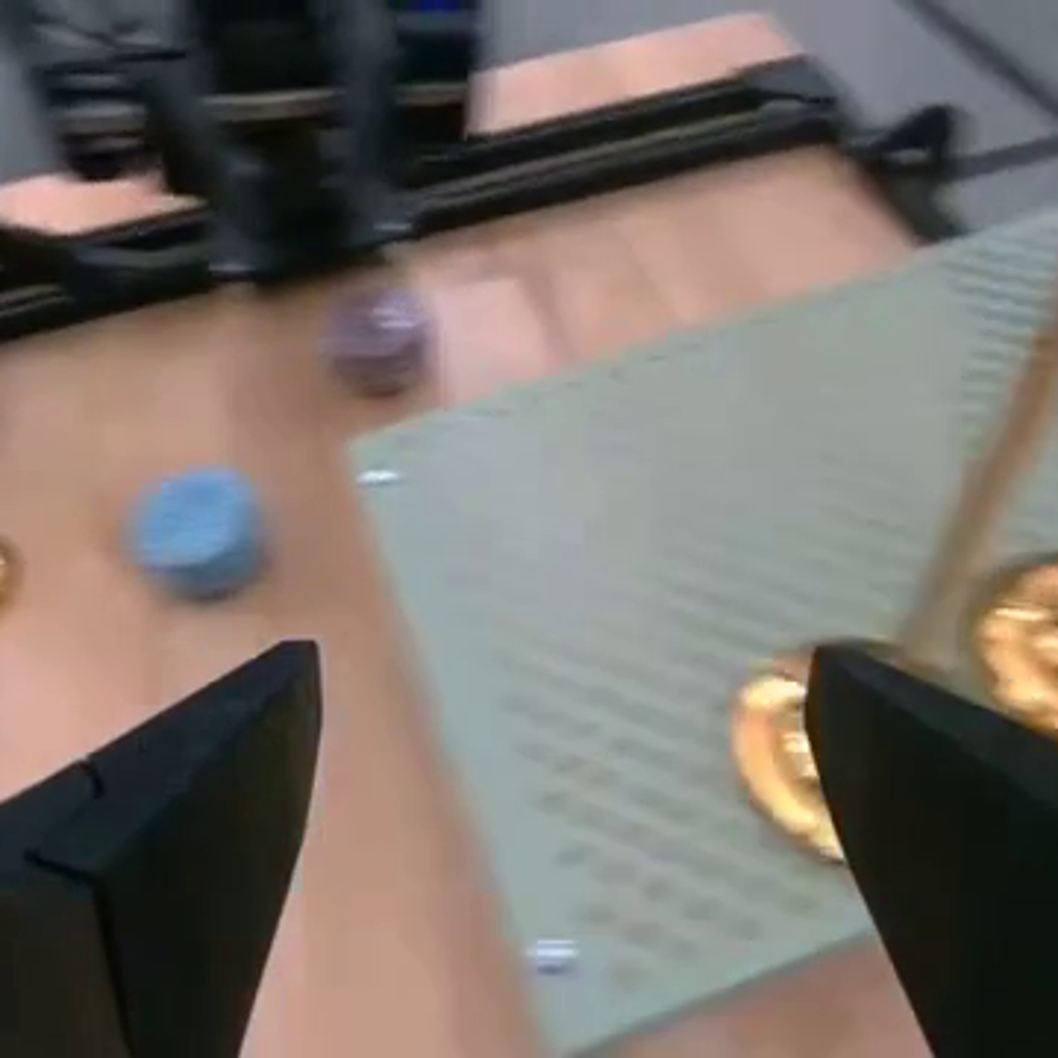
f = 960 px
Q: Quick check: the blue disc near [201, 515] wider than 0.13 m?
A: No
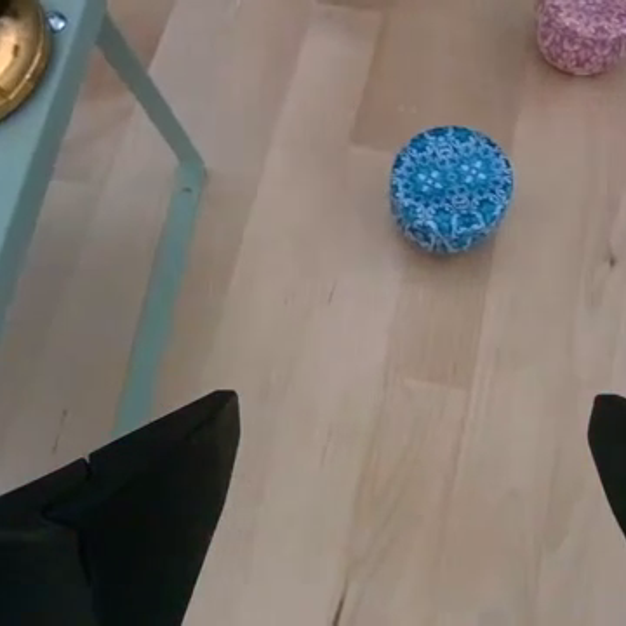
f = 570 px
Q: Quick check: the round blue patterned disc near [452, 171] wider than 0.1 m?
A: No
